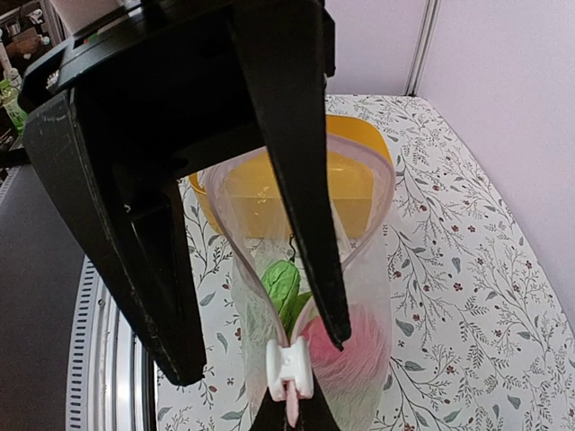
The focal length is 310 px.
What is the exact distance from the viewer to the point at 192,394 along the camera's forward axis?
0.335 metres

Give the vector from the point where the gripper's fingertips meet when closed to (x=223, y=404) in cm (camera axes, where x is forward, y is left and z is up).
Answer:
(23.7, 8.4, -19.0)

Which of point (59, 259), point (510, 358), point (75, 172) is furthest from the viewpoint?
point (59, 259)

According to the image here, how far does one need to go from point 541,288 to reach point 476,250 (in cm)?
16.3

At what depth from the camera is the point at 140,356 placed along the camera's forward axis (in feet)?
1.184

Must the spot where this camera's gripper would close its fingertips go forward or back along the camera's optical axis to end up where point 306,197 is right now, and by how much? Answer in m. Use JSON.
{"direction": "back", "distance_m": 0.033}

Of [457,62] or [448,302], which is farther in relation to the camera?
[457,62]

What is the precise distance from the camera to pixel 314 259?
63 mm

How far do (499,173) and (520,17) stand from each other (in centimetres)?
36.3

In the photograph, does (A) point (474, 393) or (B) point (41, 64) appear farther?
(A) point (474, 393)

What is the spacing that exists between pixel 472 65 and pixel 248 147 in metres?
0.765

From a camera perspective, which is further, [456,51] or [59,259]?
[456,51]

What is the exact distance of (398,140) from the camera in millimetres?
690

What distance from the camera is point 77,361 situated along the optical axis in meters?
0.341

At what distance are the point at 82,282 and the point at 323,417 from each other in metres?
0.512

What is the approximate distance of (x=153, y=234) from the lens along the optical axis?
0.314 feet

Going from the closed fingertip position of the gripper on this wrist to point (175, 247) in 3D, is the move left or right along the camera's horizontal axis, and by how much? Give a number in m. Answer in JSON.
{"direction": "left", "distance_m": 0.037}

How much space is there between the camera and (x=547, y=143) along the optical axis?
441 mm

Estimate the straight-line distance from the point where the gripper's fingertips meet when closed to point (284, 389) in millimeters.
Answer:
21

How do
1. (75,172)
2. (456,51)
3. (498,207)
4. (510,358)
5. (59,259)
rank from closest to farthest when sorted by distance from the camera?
(75,172) → (510,358) → (59,259) → (498,207) → (456,51)

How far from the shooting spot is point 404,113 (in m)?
0.777

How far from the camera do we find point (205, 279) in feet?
1.463

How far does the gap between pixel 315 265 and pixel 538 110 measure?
0.663 meters

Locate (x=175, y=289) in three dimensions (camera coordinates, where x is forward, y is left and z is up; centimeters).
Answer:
(8.2, 3.2, -2.2)

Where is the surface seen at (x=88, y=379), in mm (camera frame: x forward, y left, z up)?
(326, 284, -236)

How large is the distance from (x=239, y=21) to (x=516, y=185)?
708mm

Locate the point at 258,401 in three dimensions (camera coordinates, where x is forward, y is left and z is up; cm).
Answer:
(33.0, 3.7, -23.4)
